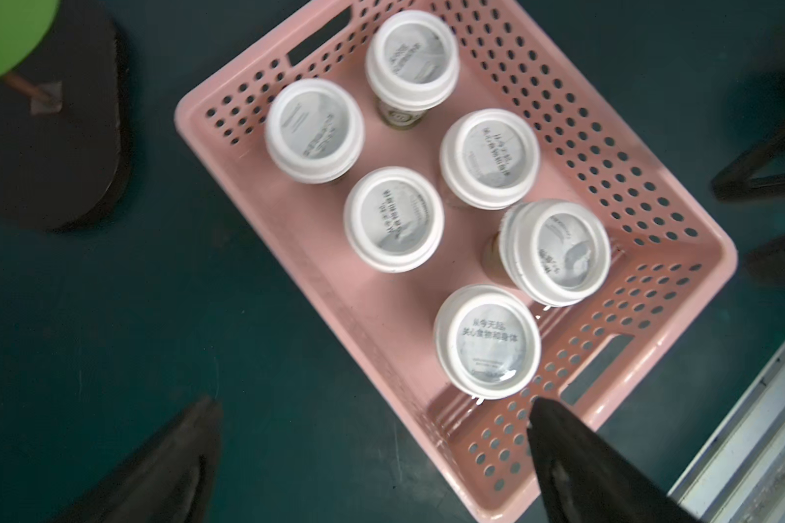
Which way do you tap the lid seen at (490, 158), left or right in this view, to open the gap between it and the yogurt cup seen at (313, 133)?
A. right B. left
A

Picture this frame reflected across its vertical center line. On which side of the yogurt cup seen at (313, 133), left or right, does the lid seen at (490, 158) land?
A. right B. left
B

